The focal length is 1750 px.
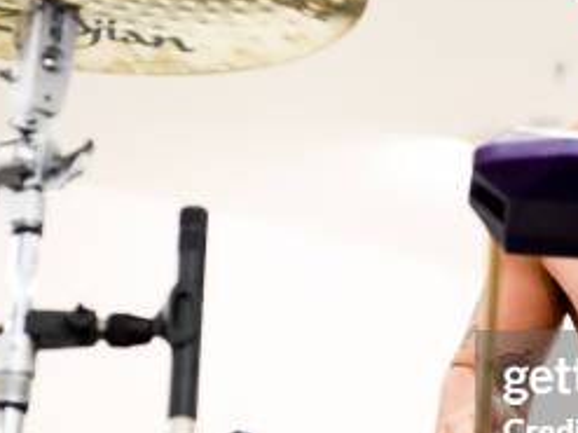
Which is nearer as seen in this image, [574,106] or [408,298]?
[574,106]

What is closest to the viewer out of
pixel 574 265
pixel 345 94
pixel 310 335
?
pixel 574 265

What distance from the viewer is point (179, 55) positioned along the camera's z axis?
225 centimetres

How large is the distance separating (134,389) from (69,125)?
121 centimetres

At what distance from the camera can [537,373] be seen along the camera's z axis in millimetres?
2650

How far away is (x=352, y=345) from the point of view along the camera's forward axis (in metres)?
8.28

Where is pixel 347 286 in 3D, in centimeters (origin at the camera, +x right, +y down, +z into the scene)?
(28, 34, 841)

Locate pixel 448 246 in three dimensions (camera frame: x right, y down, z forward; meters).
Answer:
(0.77, 0.15, 8.42)

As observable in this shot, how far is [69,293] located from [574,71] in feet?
8.01

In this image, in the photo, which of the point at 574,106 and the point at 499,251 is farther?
the point at 574,106

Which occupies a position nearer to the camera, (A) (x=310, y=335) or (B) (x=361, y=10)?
(B) (x=361, y=10)

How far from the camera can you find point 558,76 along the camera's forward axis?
21.7 feet

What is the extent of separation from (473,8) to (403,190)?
1.79 metres

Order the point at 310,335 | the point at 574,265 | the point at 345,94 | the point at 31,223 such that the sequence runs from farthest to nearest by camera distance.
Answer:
the point at 310,335 > the point at 345,94 > the point at 574,265 > the point at 31,223

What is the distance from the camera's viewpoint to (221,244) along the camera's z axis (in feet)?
26.6

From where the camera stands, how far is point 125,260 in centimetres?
777

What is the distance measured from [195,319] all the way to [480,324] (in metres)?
0.45

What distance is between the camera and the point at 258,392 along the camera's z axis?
7.94m

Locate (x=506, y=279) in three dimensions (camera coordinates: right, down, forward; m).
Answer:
(0.35, 0.10, 2.77)

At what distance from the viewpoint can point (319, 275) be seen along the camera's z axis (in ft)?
27.4

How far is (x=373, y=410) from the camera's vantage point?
8198 millimetres

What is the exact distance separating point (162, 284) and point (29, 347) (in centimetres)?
603

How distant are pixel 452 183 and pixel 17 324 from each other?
6001 mm
